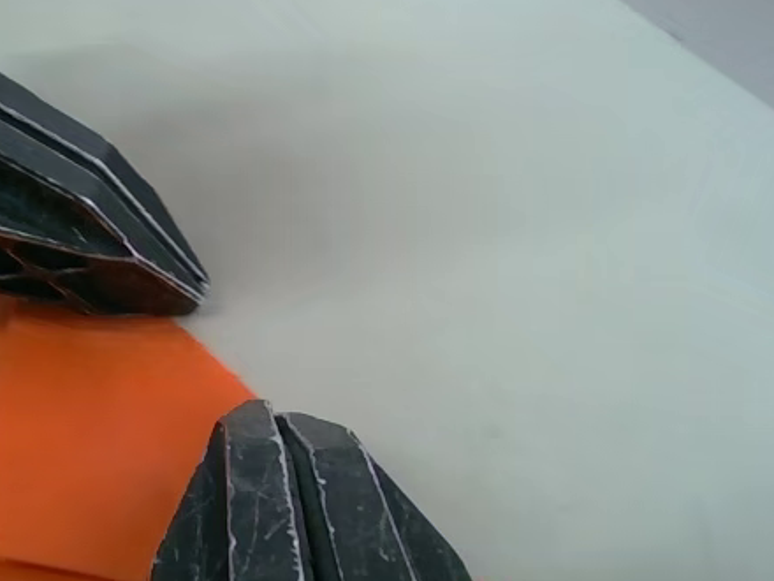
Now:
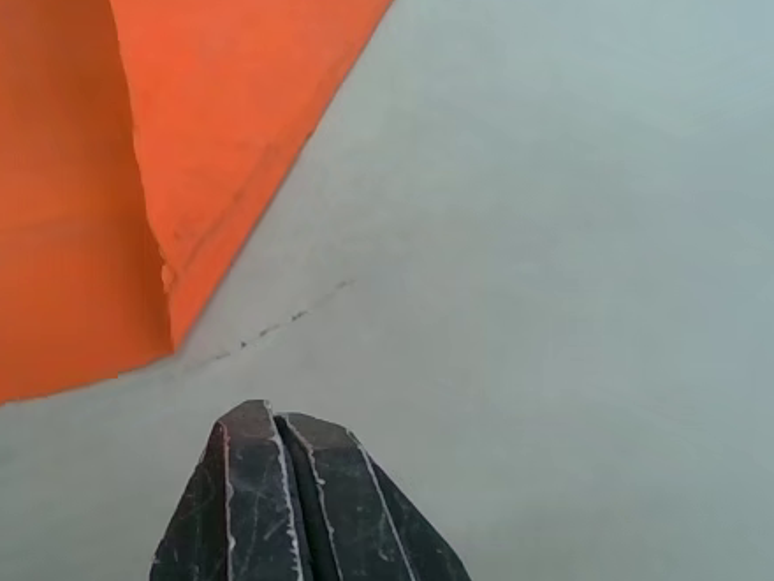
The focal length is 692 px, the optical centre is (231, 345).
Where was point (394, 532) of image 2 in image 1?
on the gripper
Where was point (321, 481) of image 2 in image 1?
on the gripper
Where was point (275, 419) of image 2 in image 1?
on the gripper
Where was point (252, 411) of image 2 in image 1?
on the gripper
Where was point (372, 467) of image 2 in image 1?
on the gripper
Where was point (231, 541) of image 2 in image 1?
on the gripper
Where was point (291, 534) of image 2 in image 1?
on the gripper
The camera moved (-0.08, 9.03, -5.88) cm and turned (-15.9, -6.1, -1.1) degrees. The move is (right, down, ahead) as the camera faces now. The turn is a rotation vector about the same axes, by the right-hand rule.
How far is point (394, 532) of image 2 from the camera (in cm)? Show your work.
In image 1: it moves with the camera, so can't triangulate
Depth ≈ 6.7 cm
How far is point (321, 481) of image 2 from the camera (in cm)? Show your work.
In image 1: it moves with the camera, so can't triangulate
Depth ≈ 7.1 cm
